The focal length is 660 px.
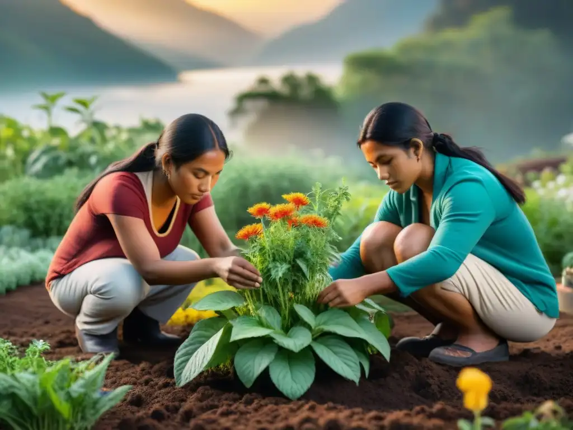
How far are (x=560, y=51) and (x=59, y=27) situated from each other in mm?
8123

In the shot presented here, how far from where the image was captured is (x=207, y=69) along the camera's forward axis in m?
10.6

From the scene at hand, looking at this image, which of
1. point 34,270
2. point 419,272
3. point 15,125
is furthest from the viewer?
point 15,125

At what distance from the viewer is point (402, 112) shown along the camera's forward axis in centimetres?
255

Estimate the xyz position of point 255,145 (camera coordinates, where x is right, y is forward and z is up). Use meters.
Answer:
(-0.48, 10.21, 1.06)

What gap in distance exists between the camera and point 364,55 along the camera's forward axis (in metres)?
10.7

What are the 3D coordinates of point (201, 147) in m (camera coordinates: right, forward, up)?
(-0.33, 2.60, 0.26)

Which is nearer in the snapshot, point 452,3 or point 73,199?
point 73,199

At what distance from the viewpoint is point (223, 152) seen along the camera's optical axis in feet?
8.79

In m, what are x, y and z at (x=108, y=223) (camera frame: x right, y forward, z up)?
(-0.82, 3.04, -0.04)

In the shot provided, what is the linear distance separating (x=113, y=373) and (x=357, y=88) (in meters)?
8.60

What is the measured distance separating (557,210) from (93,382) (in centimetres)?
473

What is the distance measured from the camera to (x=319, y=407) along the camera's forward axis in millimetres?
2068

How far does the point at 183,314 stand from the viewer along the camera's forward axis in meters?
3.76

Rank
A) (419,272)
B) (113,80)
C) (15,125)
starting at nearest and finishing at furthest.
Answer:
(419,272) → (15,125) → (113,80)

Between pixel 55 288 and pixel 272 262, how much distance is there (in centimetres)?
130

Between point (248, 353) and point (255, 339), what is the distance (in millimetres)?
73

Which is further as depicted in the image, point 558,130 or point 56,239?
point 558,130

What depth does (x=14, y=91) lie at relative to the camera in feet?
31.6

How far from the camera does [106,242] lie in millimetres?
3055

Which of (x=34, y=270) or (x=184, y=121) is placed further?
(x=34, y=270)

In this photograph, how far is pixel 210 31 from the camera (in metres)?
10.7

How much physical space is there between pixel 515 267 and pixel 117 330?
78.9 inches
